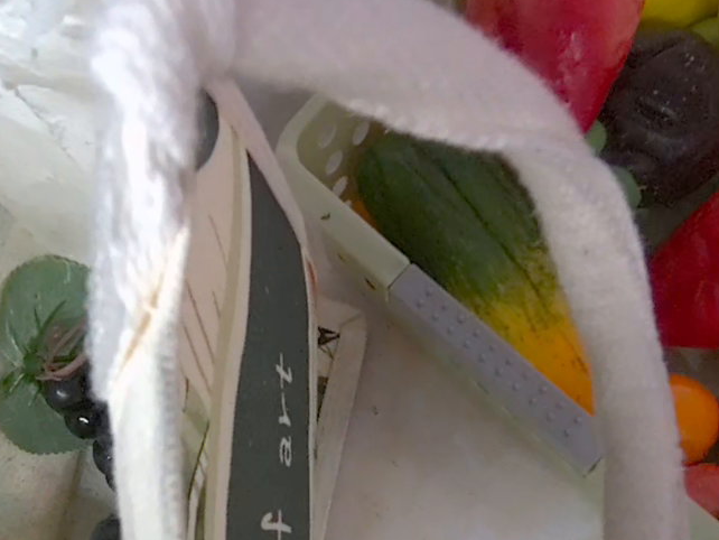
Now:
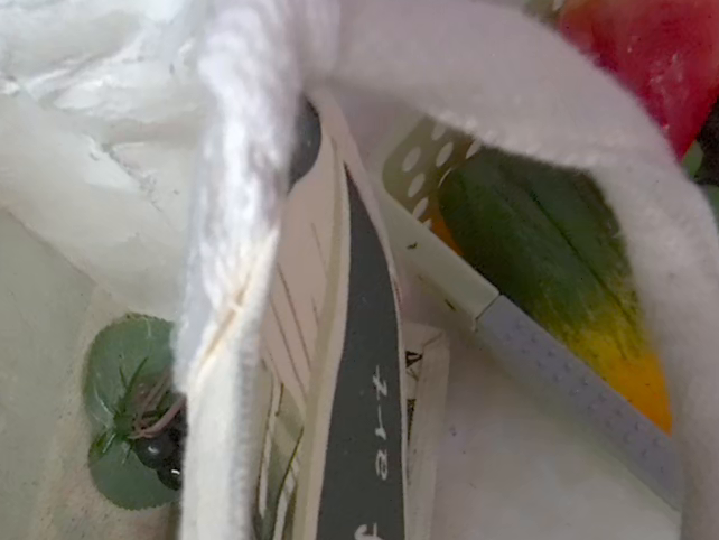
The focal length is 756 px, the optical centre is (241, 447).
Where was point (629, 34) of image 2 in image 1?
[531, 13]
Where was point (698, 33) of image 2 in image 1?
[594, 13]
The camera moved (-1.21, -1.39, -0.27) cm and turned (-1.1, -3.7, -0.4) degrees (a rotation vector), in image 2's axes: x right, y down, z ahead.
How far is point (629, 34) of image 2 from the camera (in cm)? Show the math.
Same point in image 1: (531, 13)
Lens distortion: small, but non-square pixels can throw off triangulation
Estimated depth ~ 23.6 cm
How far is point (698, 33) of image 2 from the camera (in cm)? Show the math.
Same point in image 1: (594, 13)
Lens distortion: small, but non-square pixels can throw off triangulation
Estimated depth ~ 22.9 cm
